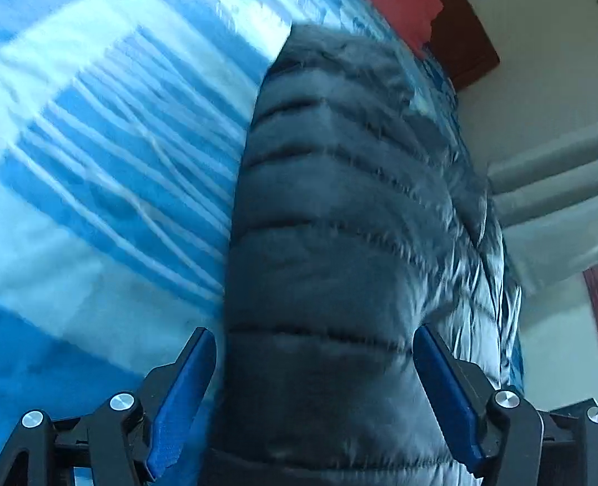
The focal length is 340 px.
Question: For the log: distance between the surface at x=442, y=70 and the surface at x=61, y=404? Answer in a sentence.
Answer: The real-world distance between the surface at x=442, y=70 and the surface at x=61, y=404 is approximately 1890 mm.

Question: Does the surface at x=368, y=281 sit beyond the 80 mm mark from the camera? Reply YES or NO.
Answer: YES

Question: In terms of distance from the camera, does the surface at x=81, y=144 exceed the surface at x=442, y=70? Reply YES or NO.
Answer: NO

Question: For this photo, is the surface at x=385, y=365 or the surface at x=481, y=22 closer to the camera? Answer in a sentence.
Answer: In the comparison between the surface at x=385, y=365 and the surface at x=481, y=22, the closer to the camera is the surface at x=385, y=365.

Question: is the surface at x=505, y=1 behind the surface at x=61, y=404 depth-wise
Reply YES or NO.
Answer: YES

Question: Can you measure the surface at x=368, y=281 to the surface at x=81, y=144? Answer in a sentence.
Answer: The distance from the surface at x=368, y=281 to the surface at x=81, y=144 is 142 mm.

Question: Could you work out the distance between the surface at x=385, y=365 and the surface at x=481, y=22? Answer in a sentence.
Answer: Taking depth into account, the surface at x=385, y=365 and the surface at x=481, y=22 are 1936 mm apart.

